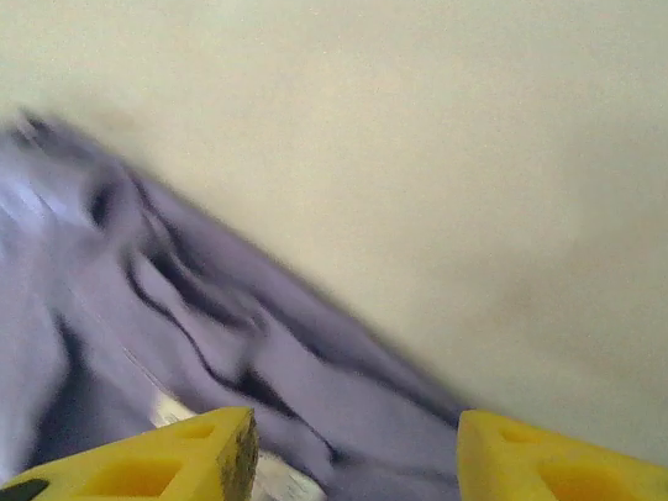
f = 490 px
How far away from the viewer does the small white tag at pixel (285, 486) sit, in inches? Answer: approx. 5.3in
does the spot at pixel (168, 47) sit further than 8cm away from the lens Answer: yes
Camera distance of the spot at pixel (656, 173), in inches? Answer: approx. 3.6in
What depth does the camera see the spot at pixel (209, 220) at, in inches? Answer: approx. 5.8in
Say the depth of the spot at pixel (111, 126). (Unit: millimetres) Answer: approx. 165mm
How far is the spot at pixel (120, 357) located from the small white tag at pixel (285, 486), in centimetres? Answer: approx. 6.9cm
